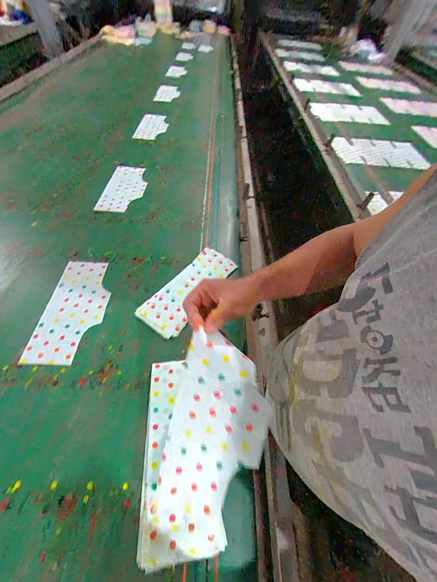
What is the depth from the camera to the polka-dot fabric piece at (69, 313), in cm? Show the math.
Opposite edges: (100, 262), (48, 365)
Physical span across the view ≈ 28.1 cm
Span in pixels = √((100 - 48)² + (365 - 262)²) = 115 px
Focal length ≈ 240 px
Depth = focal length · physical span / span in pixels = 240 · 28.1 / 115 = 58.6 cm
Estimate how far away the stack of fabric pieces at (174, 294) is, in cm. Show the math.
Opposite edges: (218, 252), (151, 329)
Physical span across the view ≈ 26.9 cm
Span in pixels = √((218 - 151)² + (329 - 252)²) = 102 px
Depth = focal length · physical span / span in pixels = 240 · 26.9 / 102 = 63.3 cm
